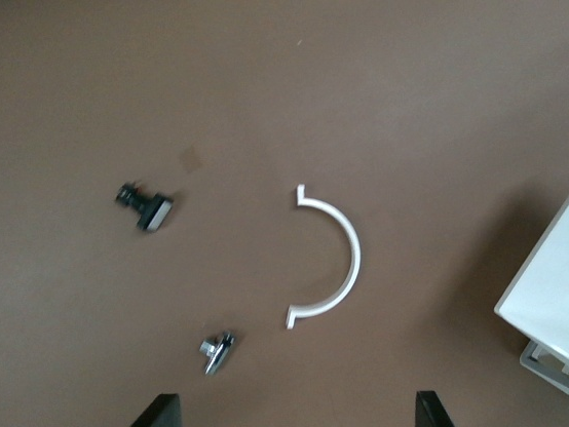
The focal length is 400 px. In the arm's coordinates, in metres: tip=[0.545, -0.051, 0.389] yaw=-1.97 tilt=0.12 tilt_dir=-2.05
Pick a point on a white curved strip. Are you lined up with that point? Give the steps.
White curved strip: pixel (296, 310)
Spot straight below the gripper: (285, 268)
Gap right in the image ≈ 0.013 m
Gap up in the image ≈ -0.056 m
Image right, in the arm's axes = (cos(yaw), sin(yaw)) = (cos(-1.97), sin(-1.97)) = (-0.389, -0.921)
Image up, in the arm's axes = (-sin(yaw), cos(yaw)) = (0.921, -0.389)
Move = gap right × image right + gap up × image up = 0.013 × (-0.389, -0.921) + (-0.056) × (0.921, -0.389) = (-0.057, 0.010) m
New position = tip + move = (0.545, -0.051) + (-0.057, 0.010) = (0.488, -0.041) m
Length of the move = √((-0.057)² + 0.010²) = 0.058 m
Lined up (within 0.02 m)? 0.058 ≥ 0.02, so no
